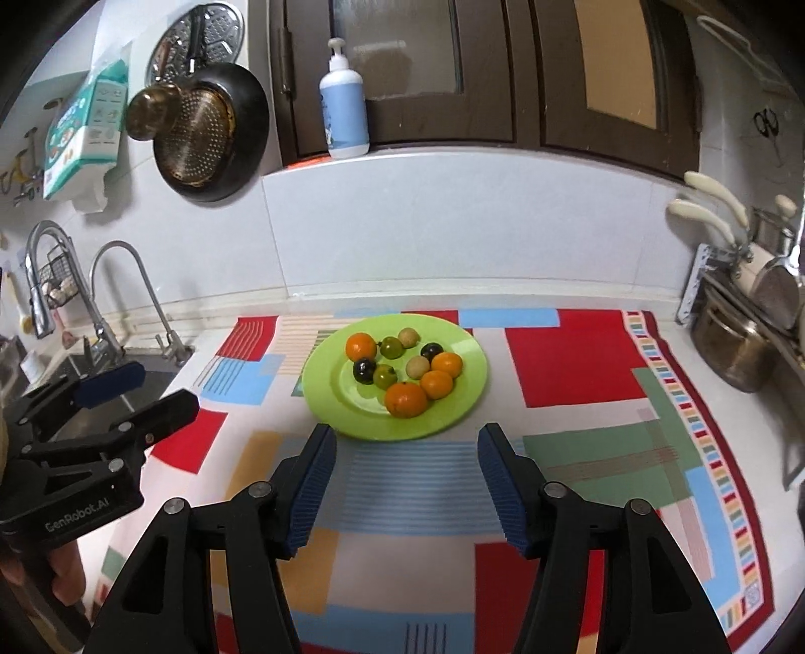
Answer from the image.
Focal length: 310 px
The real width of the big orange at <406, 400> is roughly 4.3 centimeters.
Of the colourful patterned cloth at <406, 564> and the big orange at <406, 400>, the one farther from the camera is the big orange.
The estimated depth of the green plate at <342, 403> from the camera is 33.3 centimeters.
